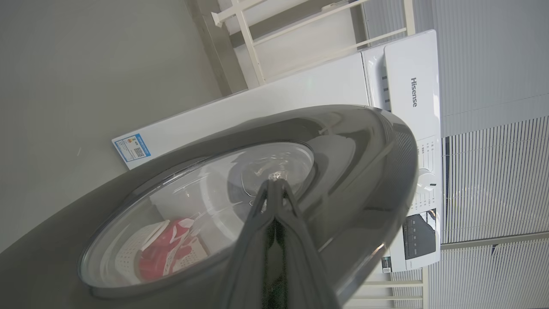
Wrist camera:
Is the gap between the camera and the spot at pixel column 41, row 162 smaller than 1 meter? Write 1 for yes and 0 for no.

1

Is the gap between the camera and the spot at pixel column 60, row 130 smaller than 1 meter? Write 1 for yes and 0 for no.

1

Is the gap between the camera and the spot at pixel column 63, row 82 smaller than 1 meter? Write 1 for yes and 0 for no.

1

